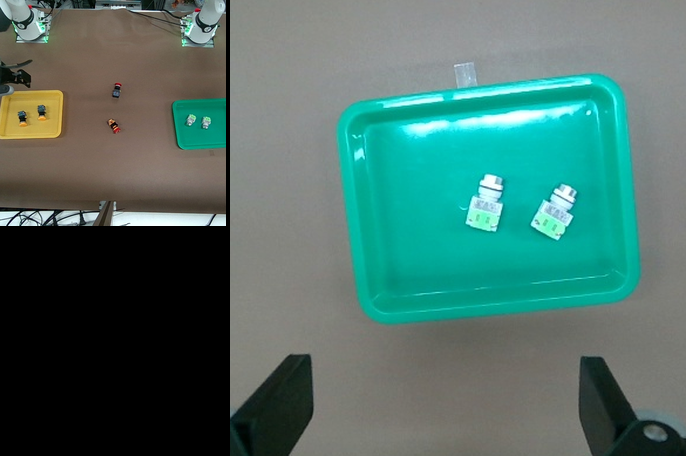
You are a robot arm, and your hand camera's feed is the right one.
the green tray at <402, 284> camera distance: 56.0 cm.
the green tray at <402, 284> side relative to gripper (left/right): Left.
